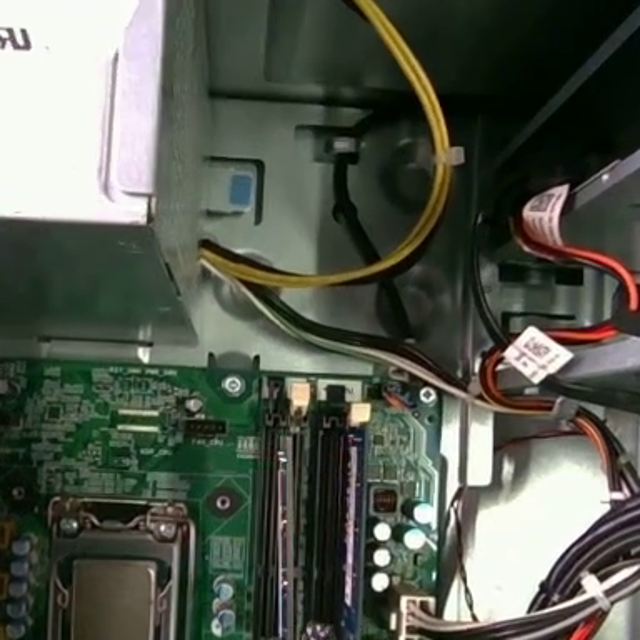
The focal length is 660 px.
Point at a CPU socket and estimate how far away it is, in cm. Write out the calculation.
Position in the image: (114, 549)
Endpoints: (50, 595), (179, 597)
Size in pixels = √((179 − 50)² + (597 − 595)²) = 129 px
Physical size ≈ 4.6 cm
Depth = focal length × physical size ÷ size in pixels = 660 × 4.6 ÷ 129 = 23.5 cm
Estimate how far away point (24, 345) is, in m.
0.247
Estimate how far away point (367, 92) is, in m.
0.251
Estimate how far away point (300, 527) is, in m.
0.240
